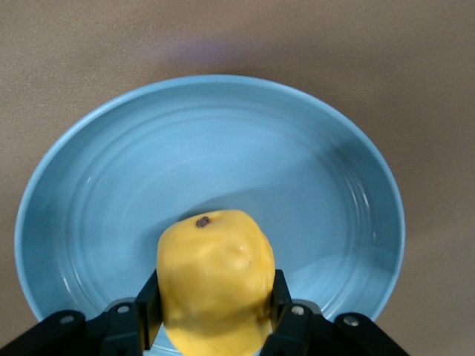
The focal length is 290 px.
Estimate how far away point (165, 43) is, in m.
0.134
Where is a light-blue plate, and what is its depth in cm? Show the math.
Location: (179, 148)
Endpoints: (23, 197), (400, 197)
Apparent span = 400 - 23 = 377 px
Physical span ≈ 17.6 cm
Depth = focal length * physical span / apparent span = 290 * 17.6 / 377 = 13.5 cm
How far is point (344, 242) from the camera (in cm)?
16.8
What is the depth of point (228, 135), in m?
0.147
